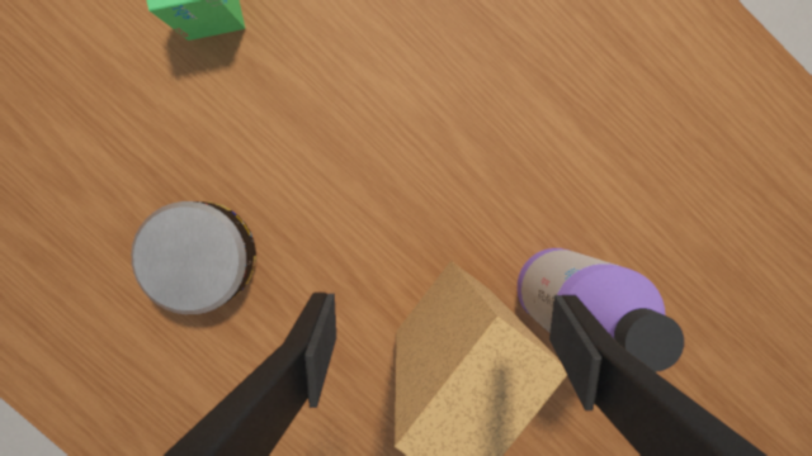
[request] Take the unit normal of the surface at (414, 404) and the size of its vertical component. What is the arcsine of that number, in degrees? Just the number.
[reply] 0
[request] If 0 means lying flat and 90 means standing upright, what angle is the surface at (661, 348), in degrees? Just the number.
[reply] 0
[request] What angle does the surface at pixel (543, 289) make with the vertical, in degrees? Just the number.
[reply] 0
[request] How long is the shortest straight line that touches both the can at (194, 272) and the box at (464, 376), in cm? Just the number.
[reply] 12.5
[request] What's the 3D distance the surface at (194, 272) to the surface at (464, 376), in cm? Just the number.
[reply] 23.5
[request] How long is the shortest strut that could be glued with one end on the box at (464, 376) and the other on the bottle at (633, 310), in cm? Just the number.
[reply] 2.2
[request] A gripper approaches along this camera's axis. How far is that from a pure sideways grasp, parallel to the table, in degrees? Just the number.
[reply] 86
